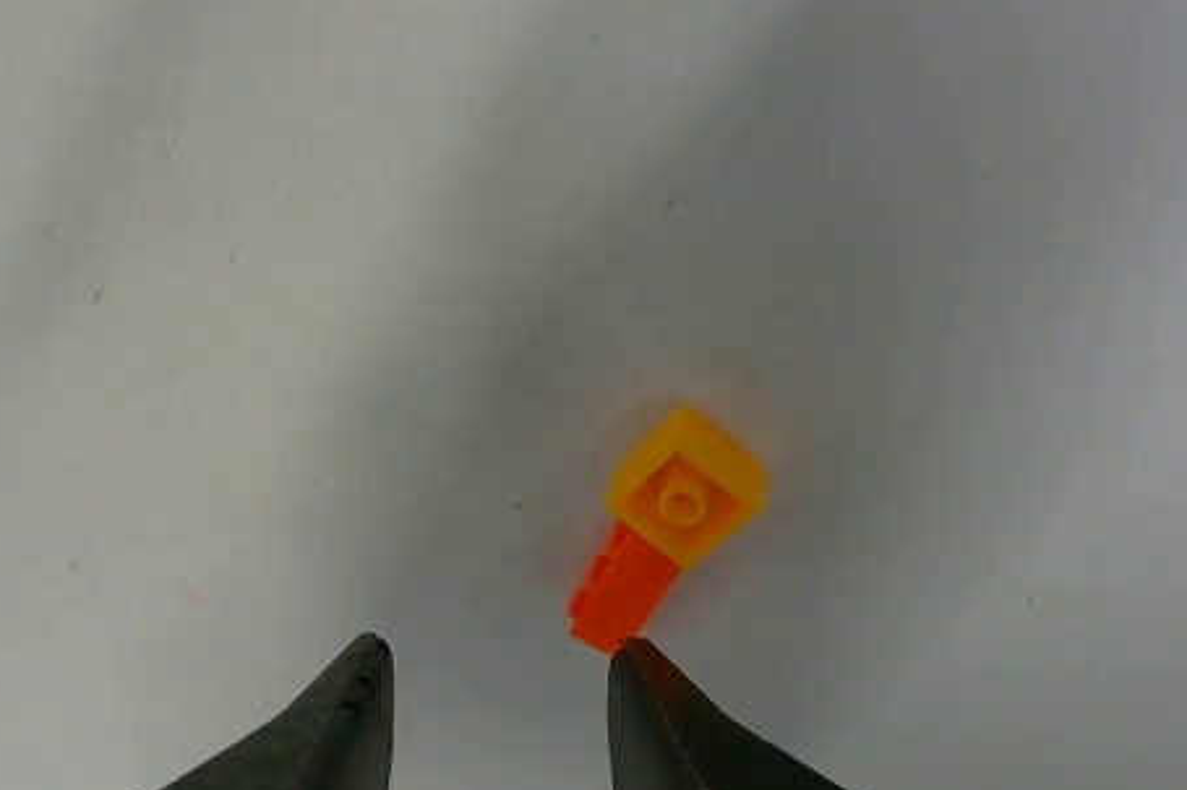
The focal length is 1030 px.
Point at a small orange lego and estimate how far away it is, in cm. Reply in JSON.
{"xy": [632, 577], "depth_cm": 15.4}
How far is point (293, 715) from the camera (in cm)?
11.0
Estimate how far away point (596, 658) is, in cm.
17.5
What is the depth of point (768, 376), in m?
0.14
